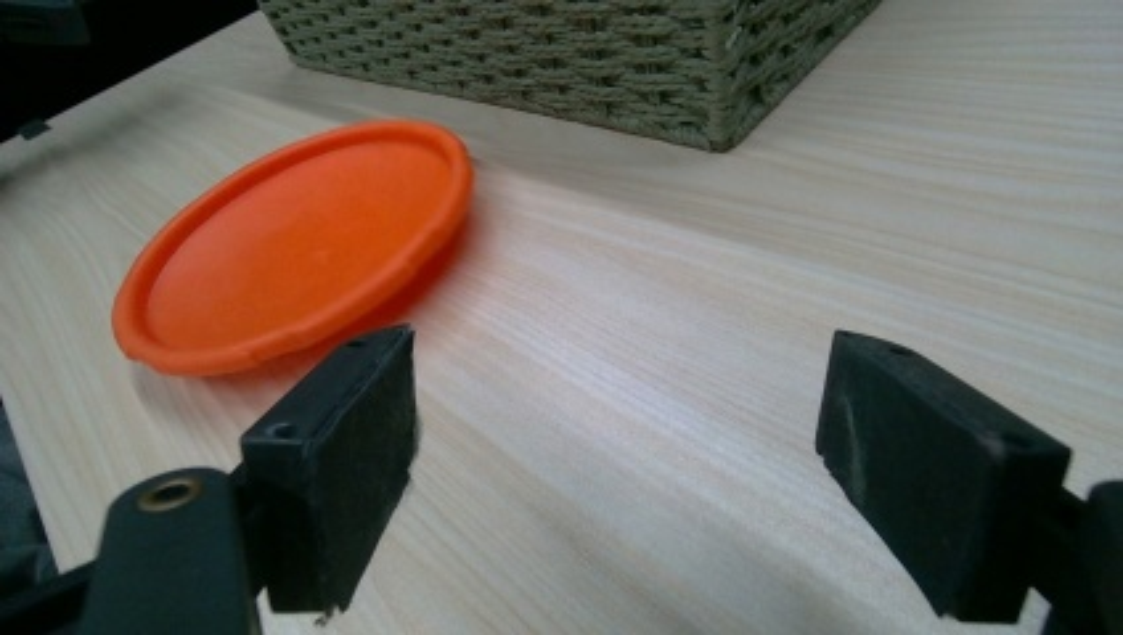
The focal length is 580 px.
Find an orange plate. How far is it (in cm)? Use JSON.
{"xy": [279, 257], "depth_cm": 24.6}
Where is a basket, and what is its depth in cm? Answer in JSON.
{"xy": [671, 72], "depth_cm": 21.4}
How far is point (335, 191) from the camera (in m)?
0.27
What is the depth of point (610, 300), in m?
0.19
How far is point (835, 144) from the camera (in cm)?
21.2
